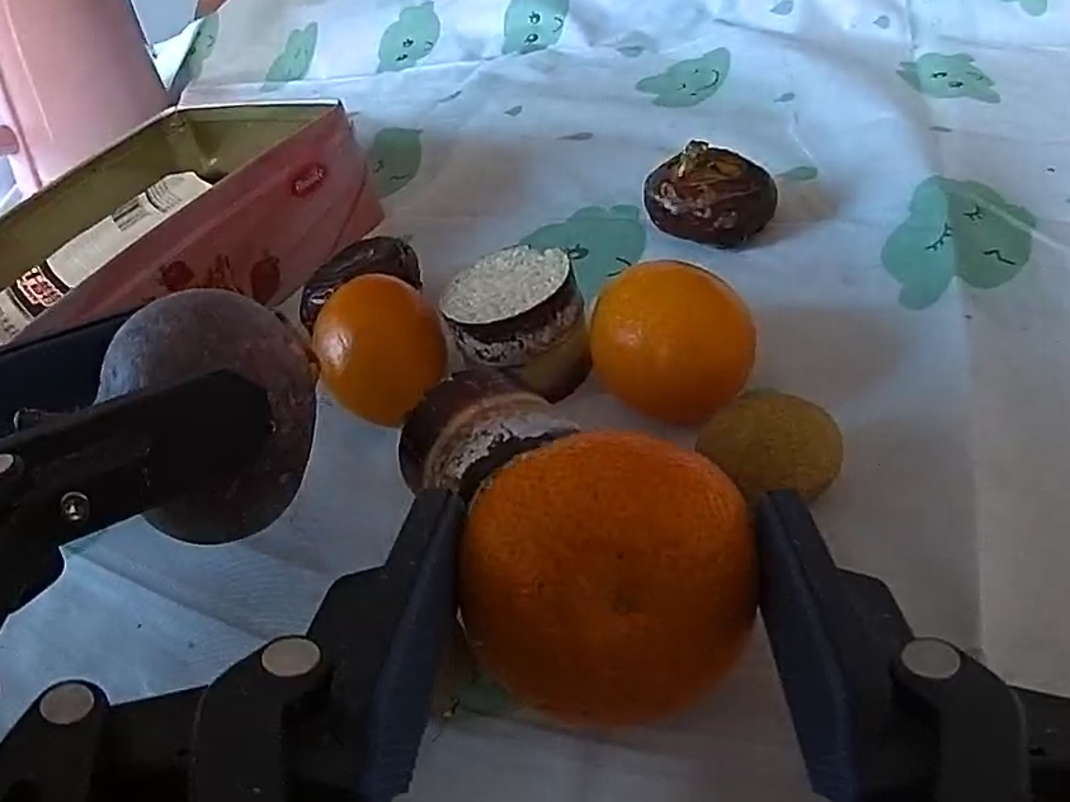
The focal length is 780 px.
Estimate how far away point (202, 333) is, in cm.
12.7
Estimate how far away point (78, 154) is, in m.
0.451
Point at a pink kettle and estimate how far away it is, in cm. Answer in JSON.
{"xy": [55, 37], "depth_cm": 41.6}
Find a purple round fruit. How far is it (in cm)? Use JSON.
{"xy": [188, 334], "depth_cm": 12.6}
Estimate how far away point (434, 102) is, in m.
0.397
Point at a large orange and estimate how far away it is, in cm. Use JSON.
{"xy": [378, 340], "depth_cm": 18.1}
